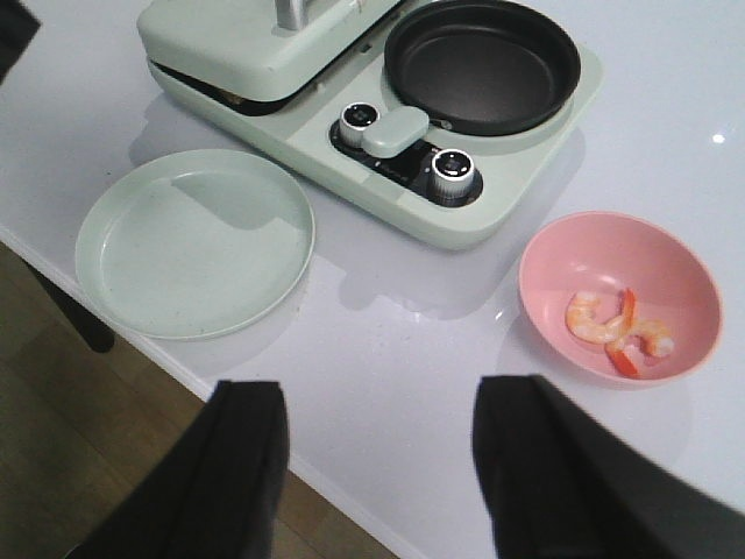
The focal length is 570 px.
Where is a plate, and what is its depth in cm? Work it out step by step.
Location: (192, 247)
Edge pixels: (76, 244), (312, 244)
Apparent span = 312 - 76 = 236 px
Actual span: about 18.3 cm
Distance = focal length * actual span / apparent span = 570 * 18.3 / 236 = 44.2 cm
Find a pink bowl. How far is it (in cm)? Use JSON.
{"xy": [603, 253], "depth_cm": 43.5}
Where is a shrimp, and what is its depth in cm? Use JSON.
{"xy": [580, 311], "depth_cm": 42.6}
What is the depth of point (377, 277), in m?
0.460
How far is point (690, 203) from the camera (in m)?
0.508
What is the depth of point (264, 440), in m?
0.099
